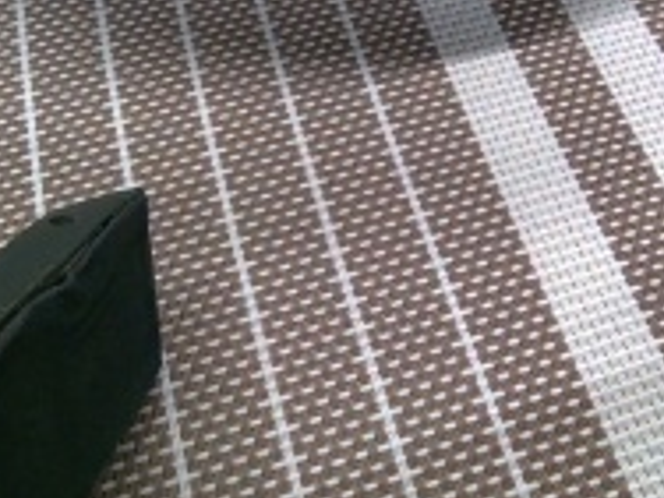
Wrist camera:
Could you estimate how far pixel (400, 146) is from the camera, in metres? 0.113
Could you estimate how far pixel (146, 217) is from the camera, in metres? 0.089
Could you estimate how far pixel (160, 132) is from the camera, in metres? 0.118
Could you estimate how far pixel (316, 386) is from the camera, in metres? 0.100
